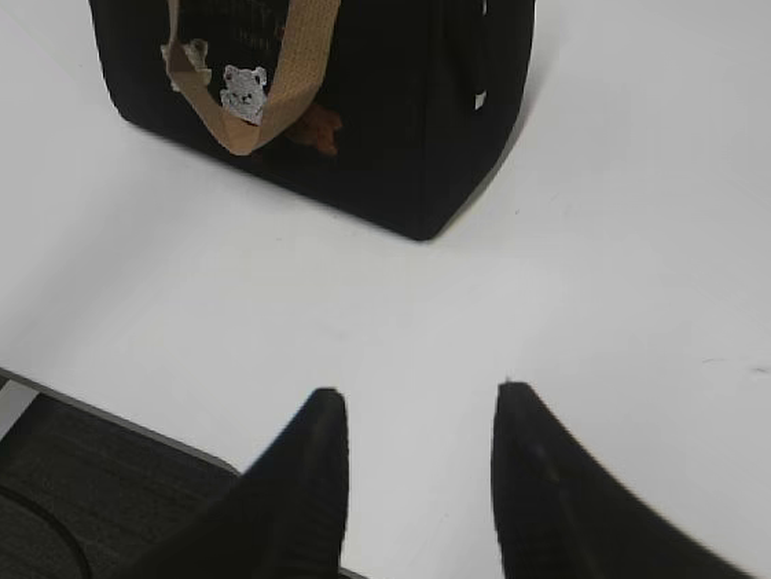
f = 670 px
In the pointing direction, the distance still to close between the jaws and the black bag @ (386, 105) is 29.5 cm.
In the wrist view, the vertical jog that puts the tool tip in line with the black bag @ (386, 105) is 1.5 cm up.
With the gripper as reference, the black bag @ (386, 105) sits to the left.
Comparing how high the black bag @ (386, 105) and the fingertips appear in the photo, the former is higher.
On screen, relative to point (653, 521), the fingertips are higher.
